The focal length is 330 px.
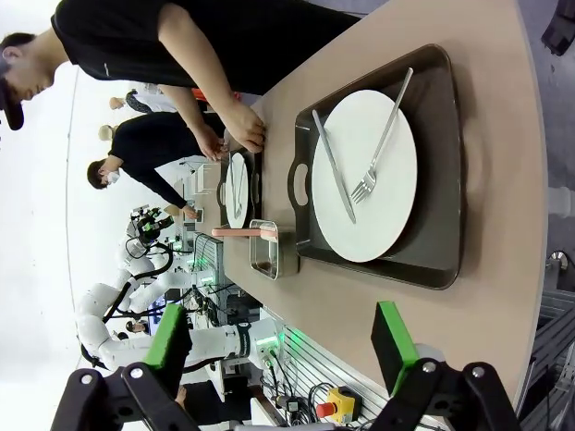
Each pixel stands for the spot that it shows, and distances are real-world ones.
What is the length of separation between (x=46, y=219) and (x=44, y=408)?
250.6 cm

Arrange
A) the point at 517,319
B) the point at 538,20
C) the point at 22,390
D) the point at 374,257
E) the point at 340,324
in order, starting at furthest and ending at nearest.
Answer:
the point at 22,390, the point at 538,20, the point at 340,324, the point at 374,257, the point at 517,319

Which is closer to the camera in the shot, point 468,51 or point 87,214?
point 468,51

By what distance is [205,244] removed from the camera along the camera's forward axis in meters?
2.618

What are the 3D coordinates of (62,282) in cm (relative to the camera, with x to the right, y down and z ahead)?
(-303.4, 88.7, 374.5)

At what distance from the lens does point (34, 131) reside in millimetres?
3518

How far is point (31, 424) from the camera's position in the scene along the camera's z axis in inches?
102.61

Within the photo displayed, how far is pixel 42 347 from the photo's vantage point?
350.1 centimetres

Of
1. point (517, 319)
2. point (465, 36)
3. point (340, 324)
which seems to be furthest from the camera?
point (340, 324)

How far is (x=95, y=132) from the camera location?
396.4 centimetres

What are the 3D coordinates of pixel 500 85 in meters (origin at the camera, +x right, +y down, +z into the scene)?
(0.229, -0.141, 0.291)

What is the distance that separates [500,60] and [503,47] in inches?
0.62

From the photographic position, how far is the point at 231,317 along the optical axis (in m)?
2.283

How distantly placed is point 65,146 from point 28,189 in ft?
2.542

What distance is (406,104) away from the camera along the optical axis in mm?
426

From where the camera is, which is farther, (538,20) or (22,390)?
(22,390)

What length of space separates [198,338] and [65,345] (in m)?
4.069

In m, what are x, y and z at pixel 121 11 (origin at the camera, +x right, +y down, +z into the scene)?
(-0.372, -0.461, 0.591)

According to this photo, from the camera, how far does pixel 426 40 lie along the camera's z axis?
38.1cm

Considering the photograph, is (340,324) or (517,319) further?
(340,324)

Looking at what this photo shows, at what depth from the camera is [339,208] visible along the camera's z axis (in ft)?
1.827

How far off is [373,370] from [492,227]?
1.002ft

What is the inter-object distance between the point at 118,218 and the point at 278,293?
402.9 centimetres
